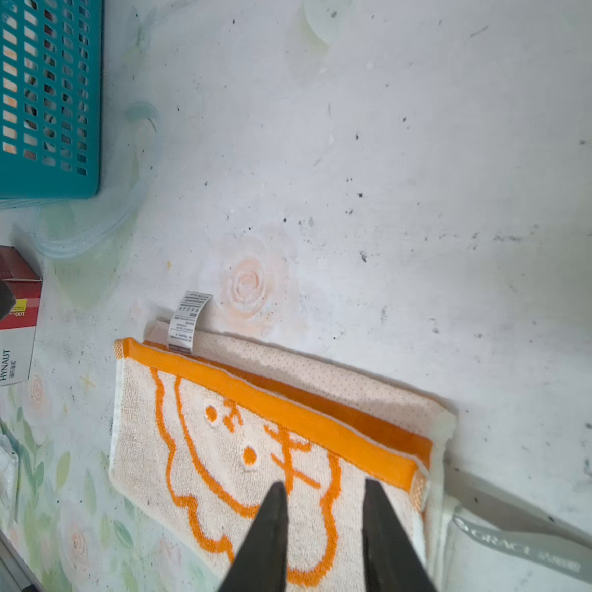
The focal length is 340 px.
Q1. In this wrist-cam shot, is the barcode tag @ (192, 304) on the left or the right side of the fingers?
1. left 2. right
A1. 1. left

Q2. In this wrist-cam shot, is the grey label @ (553, 552) on the left or the right side of the fingers?
1. right 2. left
A2. 1. right

Q3. In this wrist-cam shot, is the towel @ (240, 416) on the left or the right side of the fingers?
1. left 2. right
A3. 1. left

Q4. How much more must the gripper move forward for its fingers to be level with the barcode tag @ (192, 304)?
1. 16.4 cm 2. 10.3 cm
A4. 1. 16.4 cm

Q5. How far away along the pointing direction is the grey label @ (553, 552) from the gripper fingertips (cm)?
A5. 1.9 cm.

Q6. How far forward of the tool tip is the towel @ (240, 416), along the tool axis?
1. 16.7 cm 2. 9.8 cm
A6. 2. 9.8 cm

Q7. What's the tool-frame vertical offset between the gripper's line and the grey label @ (553, 552)?
1. up: 5.9 cm 2. down: 5.9 cm
A7. 2. down: 5.9 cm

